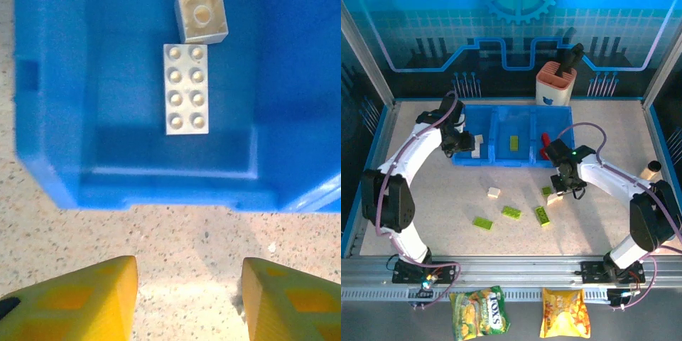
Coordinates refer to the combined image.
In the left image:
<question>Relative to the gripper's current aim, how far over and up or down is the small white brick located at x=201, y=20 in centimetres? Round it. Say it as you would aloud.</question>
<answer>Right: one centimetre / up: eight centimetres.</answer>
<question>What's the remaining forward stroke to the long white brick located at x=185, y=88 in centimetres? Round it. Say it as you would aloud.</question>
<answer>Fourteen centimetres.</answer>
<question>remaining end effector advance to the small white brick located at x=201, y=20 in centimetres? Round it. Say it as you would aloud.</question>
<answer>Fifteen centimetres.</answer>
<question>Alignment to the long white brick located at x=185, y=88, two components please: lateral and vertical. Give it in centimetres. Round it. Say it as you would aloud.</question>
<answer>Left: zero centimetres / up: three centimetres.</answer>
